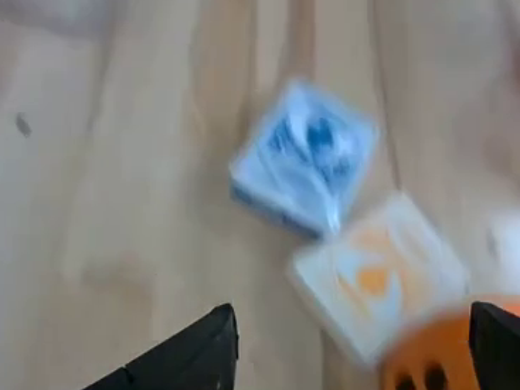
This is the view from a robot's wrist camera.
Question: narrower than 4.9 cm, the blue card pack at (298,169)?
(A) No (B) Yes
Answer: A

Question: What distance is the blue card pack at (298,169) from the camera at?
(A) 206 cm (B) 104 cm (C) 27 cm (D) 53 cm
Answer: C

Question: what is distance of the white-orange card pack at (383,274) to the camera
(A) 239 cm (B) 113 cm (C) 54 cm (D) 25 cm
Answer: D

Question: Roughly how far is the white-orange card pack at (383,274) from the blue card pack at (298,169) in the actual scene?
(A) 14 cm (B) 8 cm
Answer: B

